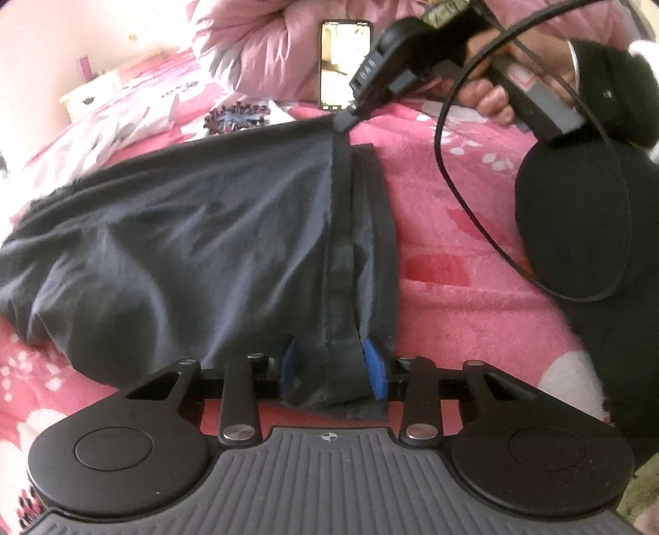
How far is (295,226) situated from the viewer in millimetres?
225

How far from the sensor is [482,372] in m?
0.09

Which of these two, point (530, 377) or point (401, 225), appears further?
point (401, 225)

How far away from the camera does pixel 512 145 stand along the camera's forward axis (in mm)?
323

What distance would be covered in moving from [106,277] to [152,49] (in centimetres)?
182.3

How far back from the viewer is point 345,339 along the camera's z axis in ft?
0.55

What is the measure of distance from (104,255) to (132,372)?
114 mm

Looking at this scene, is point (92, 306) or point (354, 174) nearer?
point (92, 306)

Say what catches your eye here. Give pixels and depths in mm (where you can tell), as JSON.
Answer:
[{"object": "dark grey garment", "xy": [198, 231], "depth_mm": 235}, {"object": "black cable", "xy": [445, 172]}, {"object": "pink flowered bedspread", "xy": [445, 231], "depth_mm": 243}]

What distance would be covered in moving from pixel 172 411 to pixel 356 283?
0.14m

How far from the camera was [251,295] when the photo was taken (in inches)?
7.24

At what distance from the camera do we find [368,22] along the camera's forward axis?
328 mm

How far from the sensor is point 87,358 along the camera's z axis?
0.516 feet

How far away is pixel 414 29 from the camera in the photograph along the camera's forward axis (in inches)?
6.26

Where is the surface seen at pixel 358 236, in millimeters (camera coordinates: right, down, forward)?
(20, -25, 222)

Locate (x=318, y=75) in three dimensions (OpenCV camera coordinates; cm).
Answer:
(-1.8, -28.0, 37.9)

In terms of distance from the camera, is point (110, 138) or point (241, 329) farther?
point (110, 138)

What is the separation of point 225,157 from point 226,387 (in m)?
0.28
